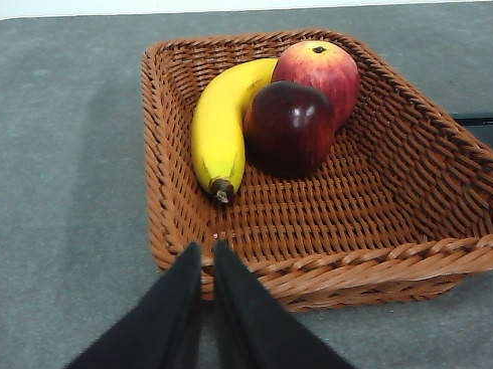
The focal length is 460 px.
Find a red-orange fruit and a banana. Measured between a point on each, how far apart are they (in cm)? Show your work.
Red-orange fruit: pixel (321, 72), depth ~ 33.6 cm
Banana: pixel (220, 130), depth ~ 30.9 cm
Difference in the image plane ~ 8.6 cm
Depth difference = 33.6 - 30.9 = 2.7 cm
Total distance = sqrt(difference in the image plane**2 + depth difference**2) = sqrt(8.6**2 + 2.7**2) = 9.0 cm
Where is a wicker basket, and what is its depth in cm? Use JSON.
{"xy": [401, 195], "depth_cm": 30.1}
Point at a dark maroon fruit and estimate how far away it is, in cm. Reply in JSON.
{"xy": [290, 128], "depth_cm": 29.6}
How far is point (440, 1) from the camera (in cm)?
72.9
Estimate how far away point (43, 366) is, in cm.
22.1
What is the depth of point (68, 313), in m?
0.247
